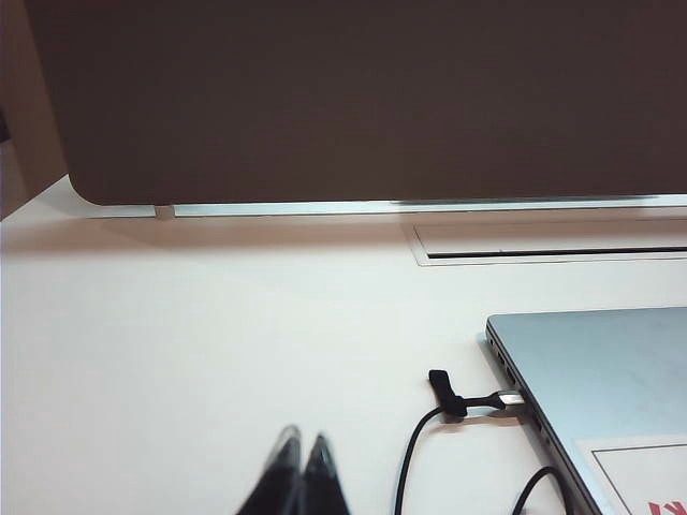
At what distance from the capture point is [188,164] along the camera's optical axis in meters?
0.59

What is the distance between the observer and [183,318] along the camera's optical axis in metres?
0.43

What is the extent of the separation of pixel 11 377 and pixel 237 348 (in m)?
0.16

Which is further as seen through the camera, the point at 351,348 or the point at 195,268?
the point at 195,268

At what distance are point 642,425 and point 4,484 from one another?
14.61 inches

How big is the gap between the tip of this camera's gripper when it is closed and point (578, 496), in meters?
0.23

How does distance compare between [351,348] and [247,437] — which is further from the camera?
[351,348]

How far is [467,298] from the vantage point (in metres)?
0.46

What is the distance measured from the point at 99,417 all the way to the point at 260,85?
0.38 metres

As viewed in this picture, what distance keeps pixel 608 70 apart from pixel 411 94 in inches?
9.11

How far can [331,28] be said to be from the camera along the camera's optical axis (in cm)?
52.6

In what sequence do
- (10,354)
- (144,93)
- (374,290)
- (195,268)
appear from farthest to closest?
(144,93) > (195,268) > (374,290) > (10,354)

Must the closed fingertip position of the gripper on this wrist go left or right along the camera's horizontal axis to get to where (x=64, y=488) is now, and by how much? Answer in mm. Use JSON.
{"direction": "left", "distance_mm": 152}

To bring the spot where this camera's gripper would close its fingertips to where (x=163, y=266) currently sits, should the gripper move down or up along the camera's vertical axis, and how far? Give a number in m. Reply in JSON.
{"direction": "up", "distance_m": 0.030}

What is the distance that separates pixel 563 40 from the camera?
1.807ft

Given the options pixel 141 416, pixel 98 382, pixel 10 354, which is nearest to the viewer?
pixel 141 416

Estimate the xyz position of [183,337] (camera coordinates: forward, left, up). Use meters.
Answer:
(0.403, 0.140, -0.065)

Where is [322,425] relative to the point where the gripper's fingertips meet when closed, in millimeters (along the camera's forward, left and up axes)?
(222, 10, -70)

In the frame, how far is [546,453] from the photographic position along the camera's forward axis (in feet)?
0.98

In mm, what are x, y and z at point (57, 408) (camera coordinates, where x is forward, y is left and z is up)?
(330, 199, -101)

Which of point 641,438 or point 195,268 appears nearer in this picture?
point 641,438

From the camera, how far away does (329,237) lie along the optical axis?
0.59 metres

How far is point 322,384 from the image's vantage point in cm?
35.1

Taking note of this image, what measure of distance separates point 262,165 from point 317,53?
0.484 ft

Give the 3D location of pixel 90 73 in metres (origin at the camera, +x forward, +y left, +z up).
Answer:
(0.533, 0.285, 0.202)

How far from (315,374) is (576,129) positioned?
18.31 inches

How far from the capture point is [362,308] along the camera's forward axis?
0.44 metres
